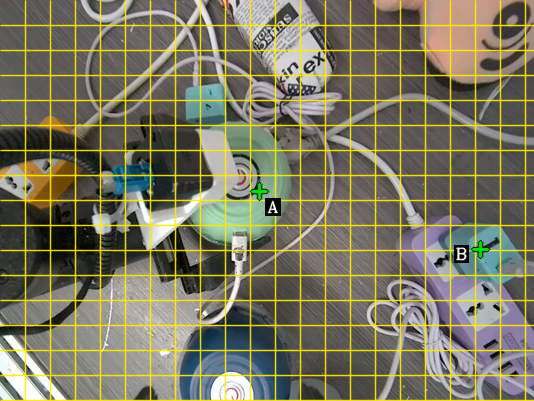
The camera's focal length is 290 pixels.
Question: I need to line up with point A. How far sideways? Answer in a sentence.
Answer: The lateral offset of point A from the gripper fingertips is 1.7 centimeters to the right.

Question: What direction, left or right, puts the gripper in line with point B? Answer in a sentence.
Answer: To bring the tool in line with point B, nudge it right.

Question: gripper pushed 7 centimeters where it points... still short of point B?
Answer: yes

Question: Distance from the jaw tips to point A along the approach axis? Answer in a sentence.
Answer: Along the tool axis, point A sits beyond the tool tip by 12.7 centimeters.

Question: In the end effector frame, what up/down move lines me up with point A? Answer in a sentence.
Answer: The gripper's vertical error to point A, expressed in its own frame, is 2.6 centimeters up.

